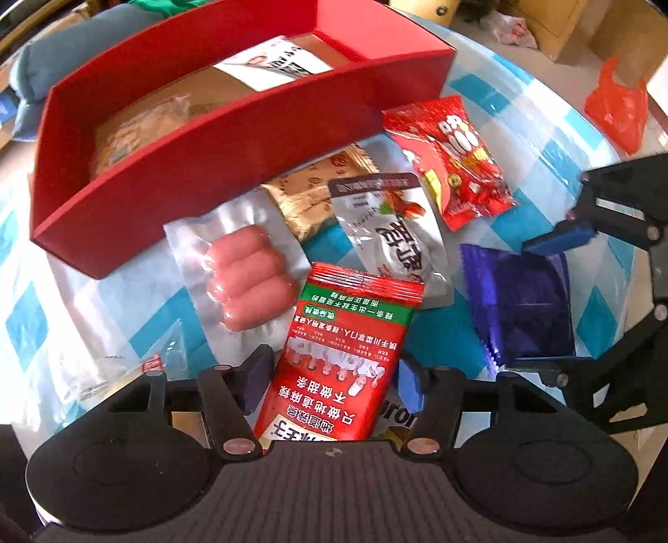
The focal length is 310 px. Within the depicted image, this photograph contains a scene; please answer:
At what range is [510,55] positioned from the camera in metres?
0.753

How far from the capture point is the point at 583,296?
0.178 m

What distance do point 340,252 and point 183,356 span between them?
0.338ft

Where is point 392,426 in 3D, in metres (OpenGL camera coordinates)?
(0.030, -0.072, -0.142)

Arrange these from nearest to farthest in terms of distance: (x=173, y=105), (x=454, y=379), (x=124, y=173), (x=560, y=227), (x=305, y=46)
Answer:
(x=454, y=379)
(x=124, y=173)
(x=560, y=227)
(x=173, y=105)
(x=305, y=46)

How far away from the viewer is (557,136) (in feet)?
0.733

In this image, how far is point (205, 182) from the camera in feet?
0.487

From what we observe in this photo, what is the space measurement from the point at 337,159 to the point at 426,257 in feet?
0.258

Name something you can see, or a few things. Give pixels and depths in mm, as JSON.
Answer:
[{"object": "red box", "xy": [175, 176], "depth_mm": 132}]

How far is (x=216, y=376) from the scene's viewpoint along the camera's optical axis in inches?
3.63

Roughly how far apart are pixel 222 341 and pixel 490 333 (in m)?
0.131

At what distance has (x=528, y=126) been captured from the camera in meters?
0.222

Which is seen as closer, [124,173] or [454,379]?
[454,379]

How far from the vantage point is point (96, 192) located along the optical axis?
107 mm

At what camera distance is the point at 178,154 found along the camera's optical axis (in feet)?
0.401

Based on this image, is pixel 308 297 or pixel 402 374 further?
pixel 308 297

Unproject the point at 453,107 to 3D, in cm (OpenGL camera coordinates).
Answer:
(8.5, 12.3, -18.4)

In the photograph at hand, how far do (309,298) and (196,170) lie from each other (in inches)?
3.36
